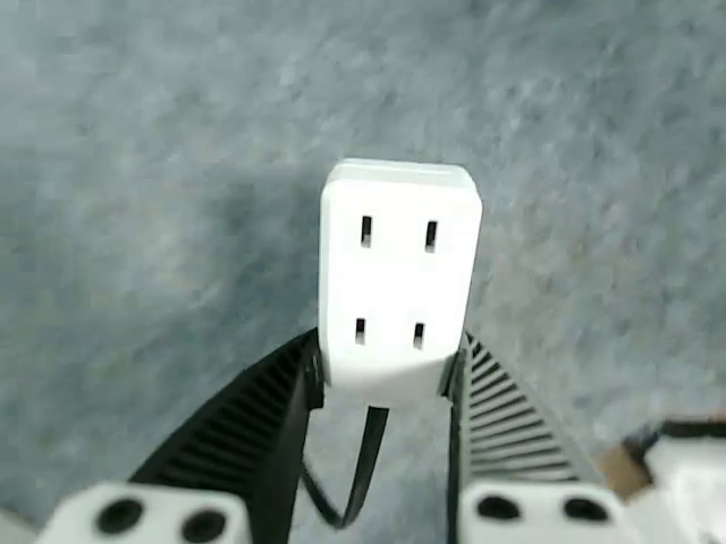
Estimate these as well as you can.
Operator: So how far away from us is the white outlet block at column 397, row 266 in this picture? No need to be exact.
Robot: Roughly 11 centimeters
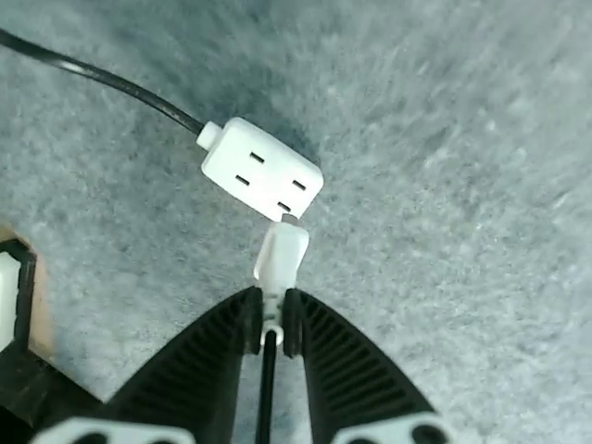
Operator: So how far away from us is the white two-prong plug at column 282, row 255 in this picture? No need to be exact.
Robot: Roughly 13 centimeters
